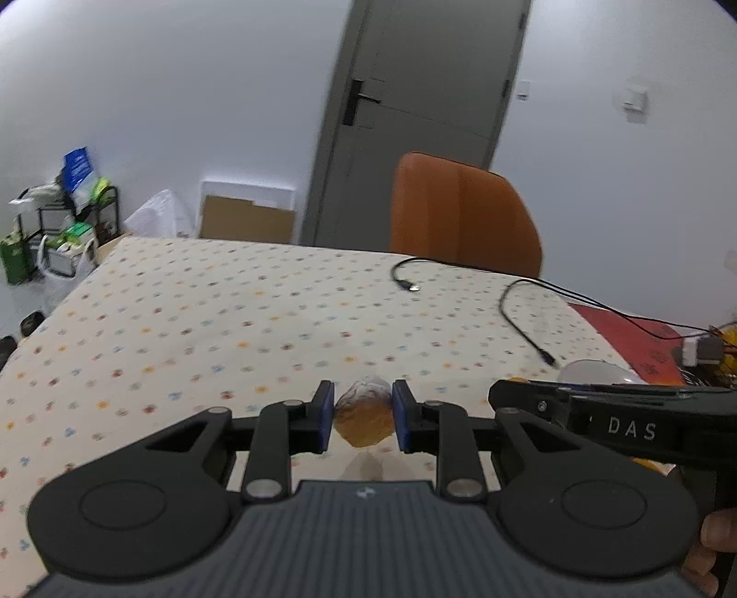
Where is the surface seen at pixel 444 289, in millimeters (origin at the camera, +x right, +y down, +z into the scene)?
(104, -24, 444)

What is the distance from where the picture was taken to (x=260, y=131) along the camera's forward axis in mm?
1360

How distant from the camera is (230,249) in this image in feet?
1.345

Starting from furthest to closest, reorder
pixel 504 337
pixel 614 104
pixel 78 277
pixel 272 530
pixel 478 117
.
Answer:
pixel 478 117
pixel 78 277
pixel 614 104
pixel 504 337
pixel 272 530

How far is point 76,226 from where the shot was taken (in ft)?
3.590

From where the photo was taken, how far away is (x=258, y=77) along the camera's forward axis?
1.218m

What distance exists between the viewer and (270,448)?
7.6 cm

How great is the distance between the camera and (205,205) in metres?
1.425

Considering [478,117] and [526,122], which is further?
[478,117]

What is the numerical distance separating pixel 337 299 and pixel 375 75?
1410 mm

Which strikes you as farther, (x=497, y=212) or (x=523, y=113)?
(x=523, y=113)

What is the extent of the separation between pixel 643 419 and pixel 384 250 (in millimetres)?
1713

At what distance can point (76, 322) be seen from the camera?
225 millimetres

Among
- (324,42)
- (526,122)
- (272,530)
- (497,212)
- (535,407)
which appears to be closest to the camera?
(272,530)

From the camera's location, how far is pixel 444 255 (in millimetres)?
666

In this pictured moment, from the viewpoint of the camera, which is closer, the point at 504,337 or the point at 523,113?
the point at 504,337

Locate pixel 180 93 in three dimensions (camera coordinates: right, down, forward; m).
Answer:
(-0.837, -0.974, 1.162)

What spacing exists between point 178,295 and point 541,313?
46.7 centimetres

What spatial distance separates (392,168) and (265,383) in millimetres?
1518

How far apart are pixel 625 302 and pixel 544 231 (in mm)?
500

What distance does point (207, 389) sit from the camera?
217 mm

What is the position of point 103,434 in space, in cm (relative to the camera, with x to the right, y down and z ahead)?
(-16.3, 7.9, 15.6)

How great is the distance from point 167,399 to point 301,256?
272mm
